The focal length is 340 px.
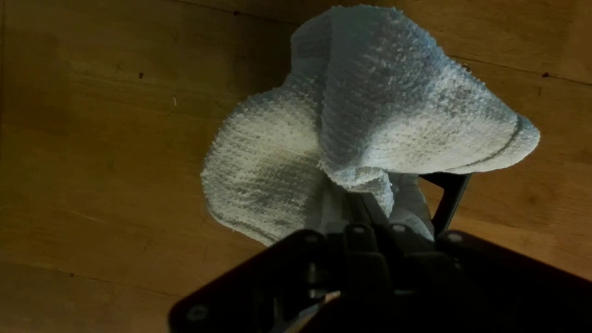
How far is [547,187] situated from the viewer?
1.133 feet

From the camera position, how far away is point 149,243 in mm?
368

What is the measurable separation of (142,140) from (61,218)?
0.418ft

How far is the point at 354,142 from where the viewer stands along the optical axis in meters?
0.162

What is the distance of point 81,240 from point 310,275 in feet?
1.149

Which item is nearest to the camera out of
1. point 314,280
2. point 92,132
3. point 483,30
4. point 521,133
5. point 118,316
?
point 314,280

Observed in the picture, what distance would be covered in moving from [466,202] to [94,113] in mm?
394

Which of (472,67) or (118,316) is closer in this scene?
(472,67)

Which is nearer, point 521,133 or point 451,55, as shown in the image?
point 521,133

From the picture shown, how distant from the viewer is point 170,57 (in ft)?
1.112

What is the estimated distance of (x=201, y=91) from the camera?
343 mm

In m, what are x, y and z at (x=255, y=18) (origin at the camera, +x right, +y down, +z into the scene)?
(-0.041, -0.147, 0.331)

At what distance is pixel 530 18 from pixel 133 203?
0.437 metres

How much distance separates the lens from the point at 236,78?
34.0 cm

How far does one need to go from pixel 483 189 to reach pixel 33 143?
0.470 metres

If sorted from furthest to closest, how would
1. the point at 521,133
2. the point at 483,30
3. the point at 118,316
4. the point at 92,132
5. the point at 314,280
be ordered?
the point at 118,316, the point at 92,132, the point at 483,30, the point at 521,133, the point at 314,280

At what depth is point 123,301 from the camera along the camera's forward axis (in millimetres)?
380

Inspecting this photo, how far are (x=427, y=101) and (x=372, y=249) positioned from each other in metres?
0.082

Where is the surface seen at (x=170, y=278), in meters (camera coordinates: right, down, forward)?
(-0.139, 0.121, 0.373)

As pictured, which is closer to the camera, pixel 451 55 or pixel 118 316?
pixel 451 55

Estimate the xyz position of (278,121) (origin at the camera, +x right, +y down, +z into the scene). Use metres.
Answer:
(-0.010, -0.025, 0.178)

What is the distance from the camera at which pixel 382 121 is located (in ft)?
0.522

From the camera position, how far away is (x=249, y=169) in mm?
189
